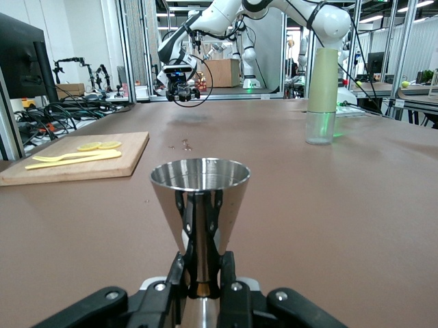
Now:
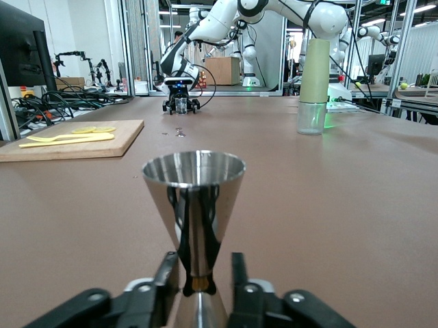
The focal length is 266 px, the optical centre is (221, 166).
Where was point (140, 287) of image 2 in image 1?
on the gripper
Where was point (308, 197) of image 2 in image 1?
[328, 221]
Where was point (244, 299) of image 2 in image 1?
on the gripper
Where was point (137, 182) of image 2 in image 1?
[150, 208]
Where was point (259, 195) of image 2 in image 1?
[278, 221]
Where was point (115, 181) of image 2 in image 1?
[126, 206]
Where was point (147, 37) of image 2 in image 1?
[146, 40]
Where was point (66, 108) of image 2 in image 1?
[69, 119]
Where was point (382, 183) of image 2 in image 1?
[403, 202]
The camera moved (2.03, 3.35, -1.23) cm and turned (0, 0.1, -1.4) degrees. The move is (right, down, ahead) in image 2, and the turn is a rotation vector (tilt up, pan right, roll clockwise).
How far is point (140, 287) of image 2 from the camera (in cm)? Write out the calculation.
Match in image 1: it moves with the camera, so can't triangulate
Depth by eye: about 11.7 cm
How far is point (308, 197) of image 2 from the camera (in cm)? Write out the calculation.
Match in image 1: (328, 221)
Lens distortion: small
Without the rotation = (328, 221) rotated by (0, -0.1, 1.4) degrees = (326, 224)
Disparity in y = 224 - 197 = 27 px
Pixels from centre = 224 - 166 = 58 px
Depth = (focal length * move down - pixels from centre * move ahead) / disparity = (266 * 3.35 - 58 * (-1.23)) / 27 = (891.1 - (-71.34)) / 27 = 962.44 / 27 = 35.6 cm
